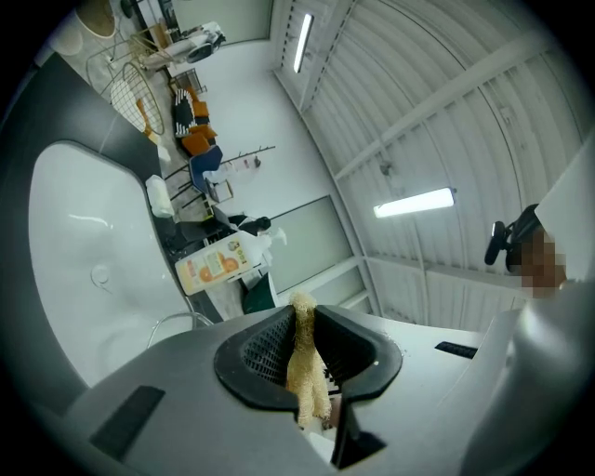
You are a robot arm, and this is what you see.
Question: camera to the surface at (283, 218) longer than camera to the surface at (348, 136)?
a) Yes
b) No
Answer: a

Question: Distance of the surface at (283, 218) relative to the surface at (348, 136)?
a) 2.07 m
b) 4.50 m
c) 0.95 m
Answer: a

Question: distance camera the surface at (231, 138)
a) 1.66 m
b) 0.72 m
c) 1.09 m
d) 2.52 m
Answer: d

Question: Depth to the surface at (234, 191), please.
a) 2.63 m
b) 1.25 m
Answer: a

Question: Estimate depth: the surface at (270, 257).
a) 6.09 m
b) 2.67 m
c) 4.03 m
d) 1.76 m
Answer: b

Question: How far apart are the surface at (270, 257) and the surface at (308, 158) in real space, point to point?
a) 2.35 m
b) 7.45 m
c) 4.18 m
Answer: a

